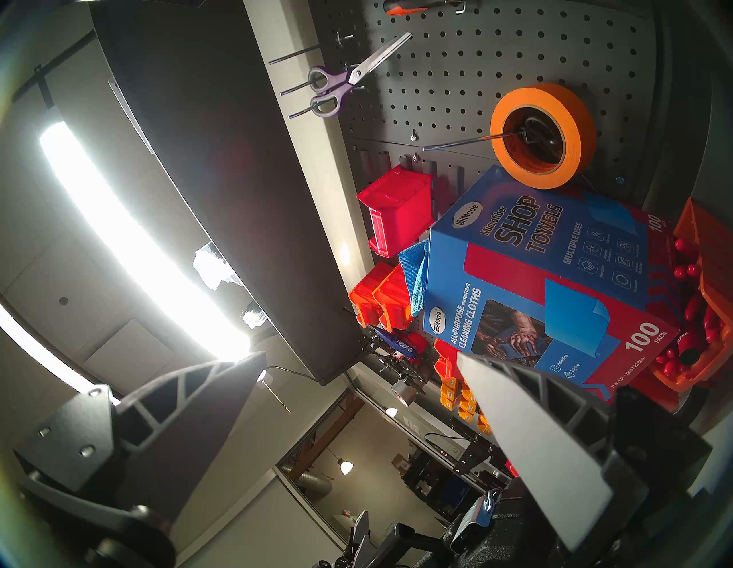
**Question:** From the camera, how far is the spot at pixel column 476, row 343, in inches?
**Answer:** 13.5

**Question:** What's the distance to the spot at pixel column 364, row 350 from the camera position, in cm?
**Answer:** 128.1

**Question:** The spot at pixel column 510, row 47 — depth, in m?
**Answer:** 0.264

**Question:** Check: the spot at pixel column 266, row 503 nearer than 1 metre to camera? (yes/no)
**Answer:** No.

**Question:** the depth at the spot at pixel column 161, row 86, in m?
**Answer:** 0.429

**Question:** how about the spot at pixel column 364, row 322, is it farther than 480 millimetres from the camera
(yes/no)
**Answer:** Yes.

